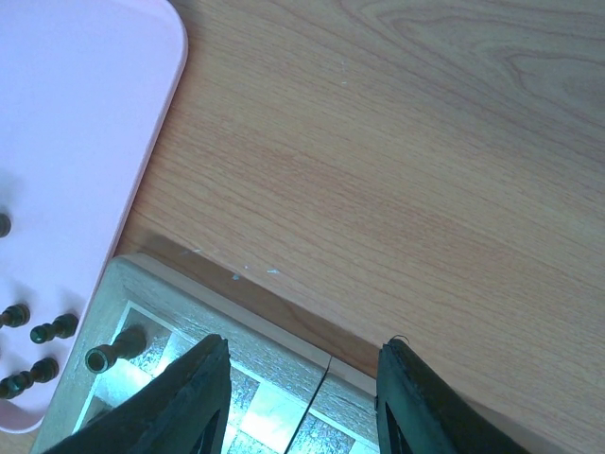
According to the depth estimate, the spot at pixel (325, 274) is 221 mm from the camera.
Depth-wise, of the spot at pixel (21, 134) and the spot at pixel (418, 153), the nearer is the spot at pixel (418, 153).
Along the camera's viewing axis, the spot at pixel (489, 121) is 202 mm out.
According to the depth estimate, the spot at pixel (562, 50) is 194 mm from the camera.
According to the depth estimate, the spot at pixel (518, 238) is 200 mm from the camera.
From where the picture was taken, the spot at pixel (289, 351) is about 202 mm away.
